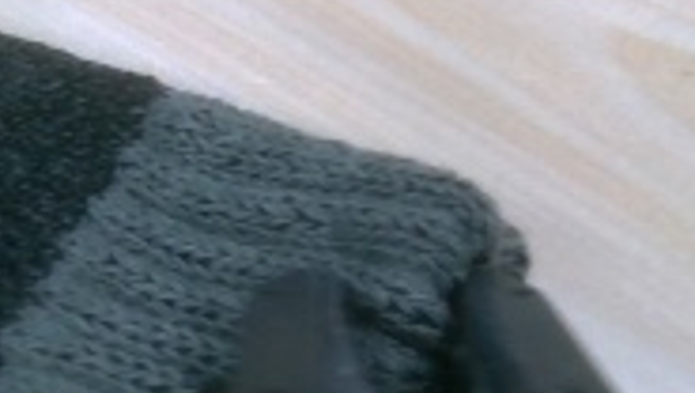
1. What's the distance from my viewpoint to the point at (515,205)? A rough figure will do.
~15 centimetres
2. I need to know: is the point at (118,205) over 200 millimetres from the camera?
no
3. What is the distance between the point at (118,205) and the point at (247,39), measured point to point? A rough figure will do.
~6 centimetres
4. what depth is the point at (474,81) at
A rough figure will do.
~16 centimetres
